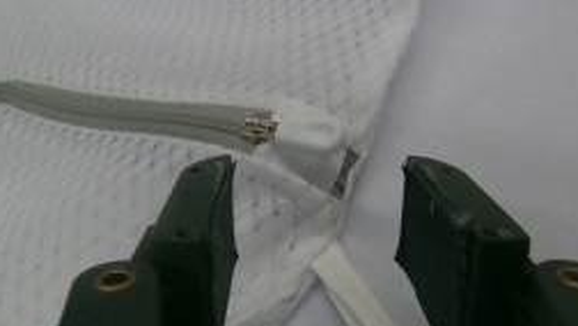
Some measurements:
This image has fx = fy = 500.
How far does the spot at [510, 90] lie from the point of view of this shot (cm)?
17
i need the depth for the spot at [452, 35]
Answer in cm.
19
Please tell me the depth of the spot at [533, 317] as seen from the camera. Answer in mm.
66
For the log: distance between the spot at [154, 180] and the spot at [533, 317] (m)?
0.12
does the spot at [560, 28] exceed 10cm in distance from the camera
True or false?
true
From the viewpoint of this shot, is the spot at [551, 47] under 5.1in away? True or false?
false
